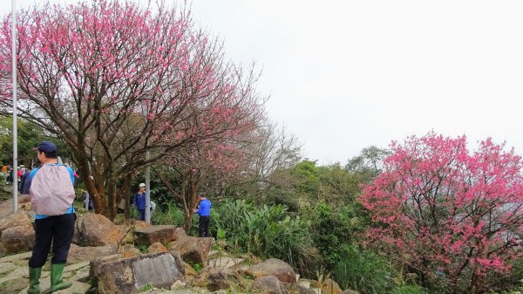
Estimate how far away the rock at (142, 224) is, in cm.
787.1
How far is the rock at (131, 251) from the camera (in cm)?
562.5
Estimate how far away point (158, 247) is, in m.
5.957
